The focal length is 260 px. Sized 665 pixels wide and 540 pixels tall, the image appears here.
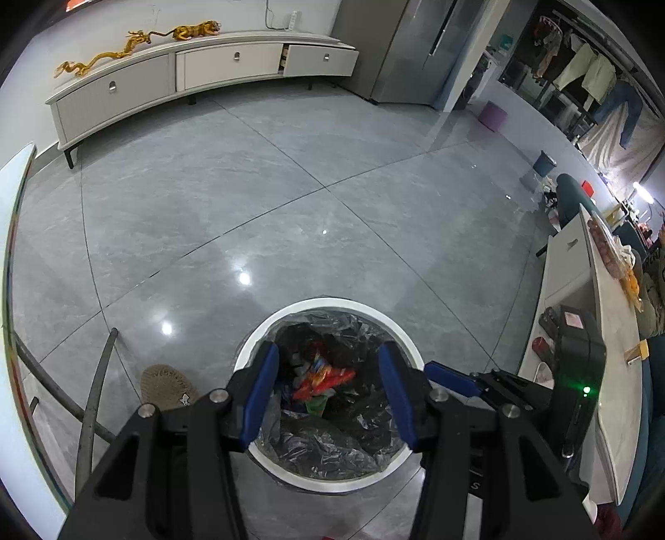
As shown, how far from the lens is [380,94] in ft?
4.542

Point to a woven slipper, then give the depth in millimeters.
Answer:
[166,386], 379 millimeters

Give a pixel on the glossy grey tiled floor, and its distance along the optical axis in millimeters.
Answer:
[291, 187], 802 millimeters

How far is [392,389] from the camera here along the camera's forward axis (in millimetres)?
95

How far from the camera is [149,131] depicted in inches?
32.17

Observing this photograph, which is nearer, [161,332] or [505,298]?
[161,332]

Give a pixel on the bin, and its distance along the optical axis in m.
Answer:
[318,436], 0.252 m

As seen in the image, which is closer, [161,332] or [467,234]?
[161,332]

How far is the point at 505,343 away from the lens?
0.708 metres

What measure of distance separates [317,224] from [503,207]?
3.896 feet

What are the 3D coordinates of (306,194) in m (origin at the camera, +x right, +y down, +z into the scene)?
(-0.074, -0.277, 0.800)

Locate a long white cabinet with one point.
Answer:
(200, 71)

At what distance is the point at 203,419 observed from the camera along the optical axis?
6.4 centimetres

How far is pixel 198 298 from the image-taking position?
1.787 ft

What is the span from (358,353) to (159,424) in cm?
29.8

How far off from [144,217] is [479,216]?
4.441ft

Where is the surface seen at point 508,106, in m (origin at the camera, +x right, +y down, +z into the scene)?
(2.431, -2.346, 2.213)

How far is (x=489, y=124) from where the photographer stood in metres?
2.359

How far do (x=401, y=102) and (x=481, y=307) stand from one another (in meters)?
1.701

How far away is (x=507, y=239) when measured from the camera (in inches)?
40.84

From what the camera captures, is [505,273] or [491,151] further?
[491,151]
